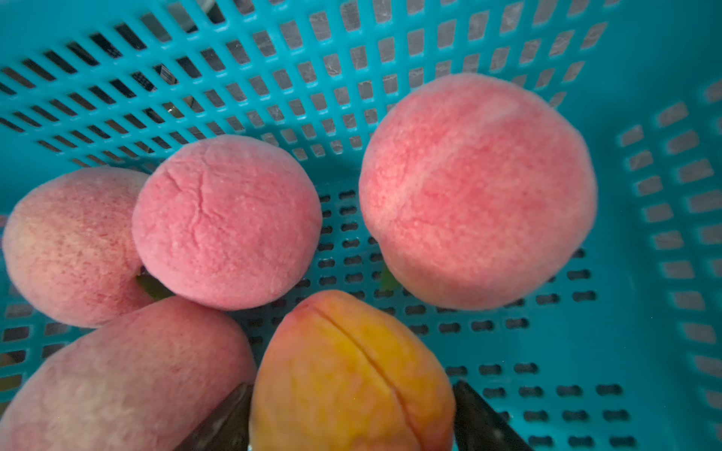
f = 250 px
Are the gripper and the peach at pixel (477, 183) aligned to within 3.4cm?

no

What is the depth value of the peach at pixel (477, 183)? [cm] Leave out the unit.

6.8

